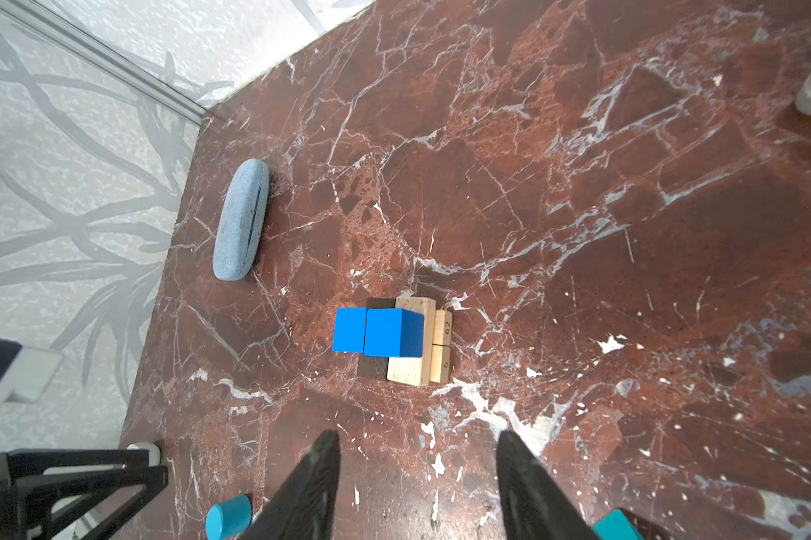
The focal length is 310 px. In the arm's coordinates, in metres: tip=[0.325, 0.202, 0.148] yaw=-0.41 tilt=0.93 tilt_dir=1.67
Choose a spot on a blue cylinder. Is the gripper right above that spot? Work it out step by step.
Blue cylinder: at (229, 516)
Spot straight below the gripper: (523, 407)
Offset right in the image ≈ -0.289 m
Offset up in the image ≈ -0.104 m
Image right, in the arm's axes = (cos(yaw), sin(yaw)) = (cos(-0.41), sin(-0.41)) = (0.917, -0.399)
Image up, in the arm's axes = (-sin(yaw), cos(yaw)) = (0.399, 0.917)
Move = offset right · image right + offset up · image up = -0.289 · (0.917, -0.399) + (-0.104) · (0.399, 0.917) = (-0.307, 0.020) m
Target = tip + move = (0.325, 0.202) + (-0.307, 0.020) = (0.018, 0.222) m
Length of the move = √((-0.307)² + 0.020²) = 0.308 m
Lined up (within 0.02 m)? 0.308 ≥ 0.02, so no
